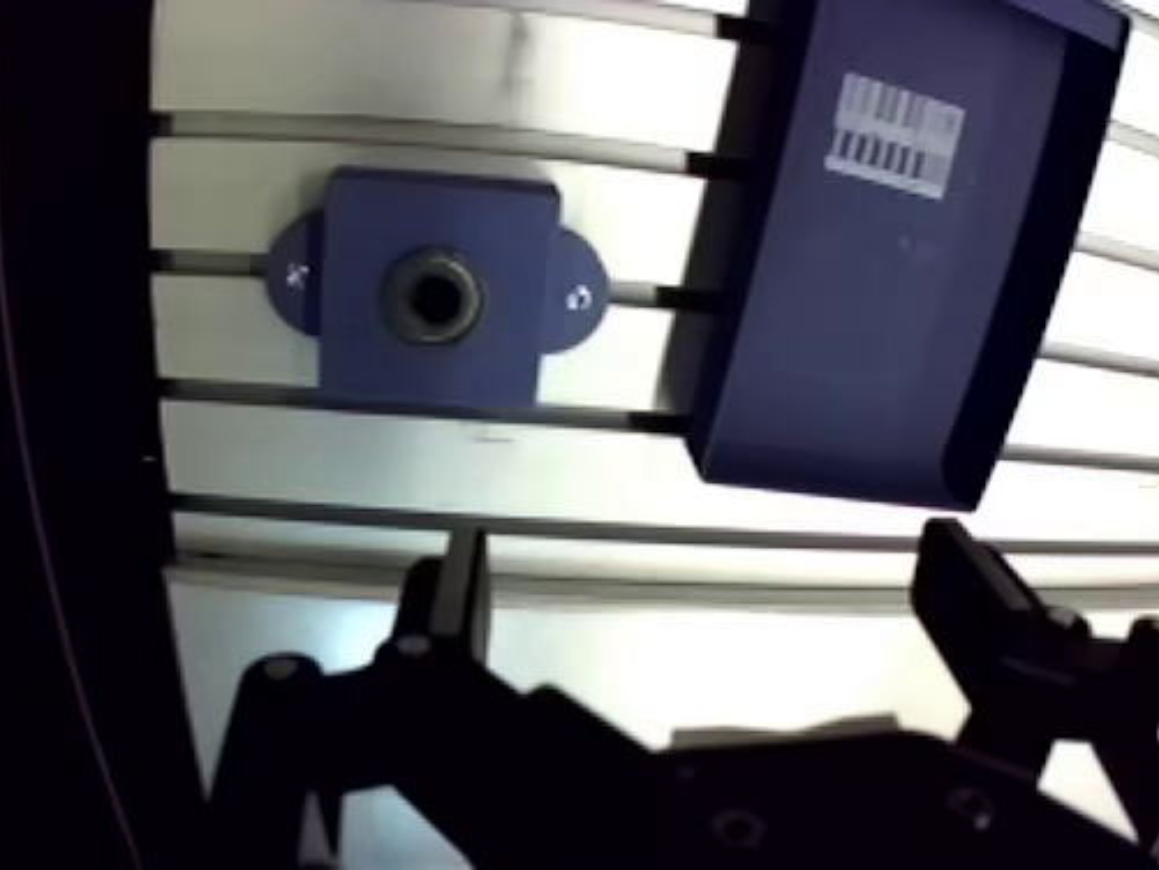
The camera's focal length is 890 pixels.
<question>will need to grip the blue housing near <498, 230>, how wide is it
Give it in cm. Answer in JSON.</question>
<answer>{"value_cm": 7.9}</answer>
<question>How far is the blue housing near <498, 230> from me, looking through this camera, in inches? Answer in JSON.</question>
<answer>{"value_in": 10.8}</answer>
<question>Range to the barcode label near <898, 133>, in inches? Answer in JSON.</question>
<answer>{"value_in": 11.2}</answer>
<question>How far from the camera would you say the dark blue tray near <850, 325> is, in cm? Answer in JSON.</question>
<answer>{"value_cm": 32.0}</answer>
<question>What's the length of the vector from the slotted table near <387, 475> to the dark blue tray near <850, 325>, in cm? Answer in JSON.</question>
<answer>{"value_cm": 18.6}</answer>
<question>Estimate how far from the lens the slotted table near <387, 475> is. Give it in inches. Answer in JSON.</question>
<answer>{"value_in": 13.4}</answer>
